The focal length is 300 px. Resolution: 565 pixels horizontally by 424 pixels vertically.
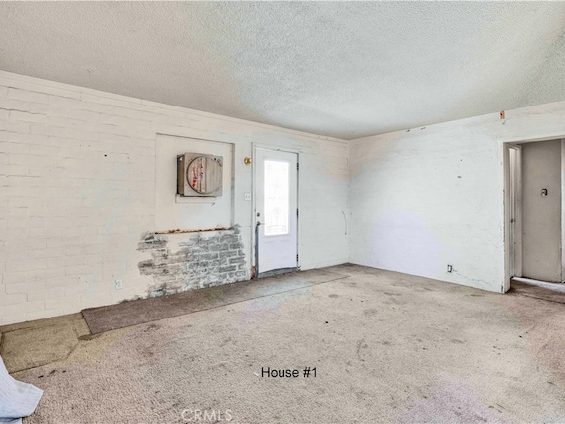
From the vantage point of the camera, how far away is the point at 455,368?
2.27m

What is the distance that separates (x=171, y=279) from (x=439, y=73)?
4030mm

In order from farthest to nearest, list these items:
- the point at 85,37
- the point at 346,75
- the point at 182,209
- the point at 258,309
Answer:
the point at 182,209 → the point at 258,309 → the point at 346,75 → the point at 85,37

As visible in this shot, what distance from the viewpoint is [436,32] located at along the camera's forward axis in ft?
7.36

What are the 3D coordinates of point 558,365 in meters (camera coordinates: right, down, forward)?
(2.15, 1.20, 2.30)

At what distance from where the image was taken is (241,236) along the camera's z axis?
4869mm

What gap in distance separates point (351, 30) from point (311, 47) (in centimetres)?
37

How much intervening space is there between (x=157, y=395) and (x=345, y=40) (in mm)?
2901

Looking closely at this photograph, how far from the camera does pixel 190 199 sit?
14.4ft

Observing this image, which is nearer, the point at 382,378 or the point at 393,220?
the point at 382,378

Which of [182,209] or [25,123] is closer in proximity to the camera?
[25,123]

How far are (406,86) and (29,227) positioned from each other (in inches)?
170

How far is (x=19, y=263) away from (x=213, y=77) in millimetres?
2792

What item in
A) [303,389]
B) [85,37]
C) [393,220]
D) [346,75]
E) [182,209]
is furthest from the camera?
[393,220]

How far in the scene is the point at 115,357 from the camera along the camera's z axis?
248cm

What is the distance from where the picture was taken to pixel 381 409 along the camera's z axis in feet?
6.02

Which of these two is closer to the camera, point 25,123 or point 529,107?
point 25,123

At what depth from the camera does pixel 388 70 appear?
2.89 metres

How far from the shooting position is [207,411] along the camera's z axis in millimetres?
1839

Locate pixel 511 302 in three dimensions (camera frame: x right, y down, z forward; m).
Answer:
(2.97, 1.17, 3.83)

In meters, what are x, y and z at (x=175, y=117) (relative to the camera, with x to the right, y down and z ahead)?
(-1.47, -1.30, 4.20)

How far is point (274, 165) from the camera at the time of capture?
5302 millimetres

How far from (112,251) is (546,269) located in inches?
260
